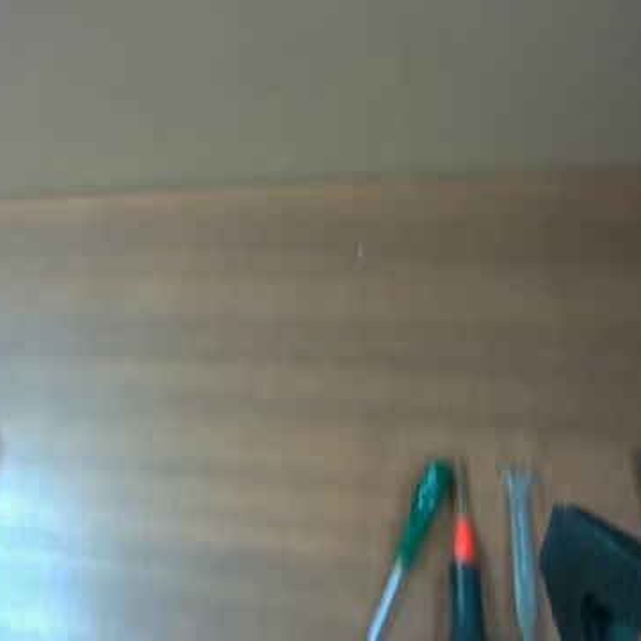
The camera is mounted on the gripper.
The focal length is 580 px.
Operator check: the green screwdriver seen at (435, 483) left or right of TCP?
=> Right.
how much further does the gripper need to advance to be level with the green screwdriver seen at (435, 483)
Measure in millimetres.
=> 222 millimetres.
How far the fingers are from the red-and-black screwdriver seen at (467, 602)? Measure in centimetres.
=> 28.4 centimetres.
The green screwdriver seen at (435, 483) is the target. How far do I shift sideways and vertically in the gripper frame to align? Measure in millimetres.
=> Right: 110 millimetres; down: 179 millimetres.
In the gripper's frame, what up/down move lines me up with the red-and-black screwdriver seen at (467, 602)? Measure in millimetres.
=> Down: 208 millimetres.
